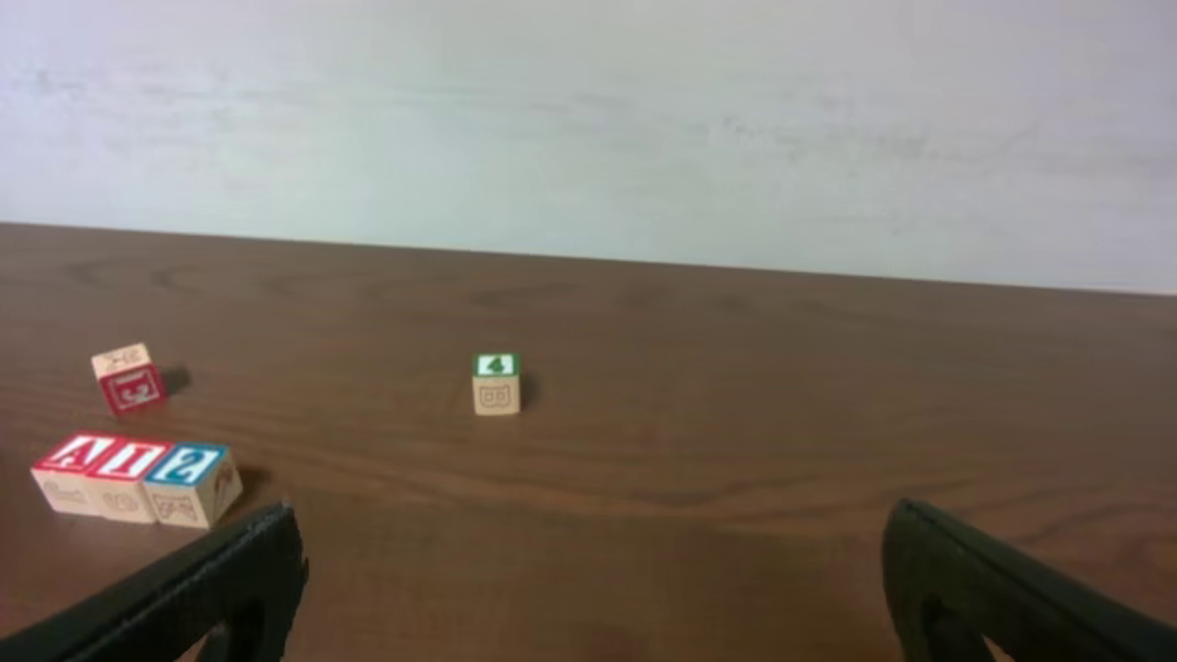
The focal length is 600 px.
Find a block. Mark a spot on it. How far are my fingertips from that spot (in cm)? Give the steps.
Where the fingertips would meet: pixel (582, 547), depth: about 9.5 cm
Block: pixel (194, 480), depth: about 29.2 cm
Forward = object depth - fingertip depth = 29.2 - 9.5 = 19.7 cm
Right of the fingertips: about -19.2 cm
Down from the fingertips: about 4.0 cm
Straight-line distance = sqrt(forward^2 + right^2 + down^2) = sqrt(19.7^2 + (-19.2)^2 + 4.0^2) = 27.8 cm
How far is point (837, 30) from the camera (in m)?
0.522
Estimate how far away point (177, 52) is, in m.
0.587
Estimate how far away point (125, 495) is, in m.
0.298
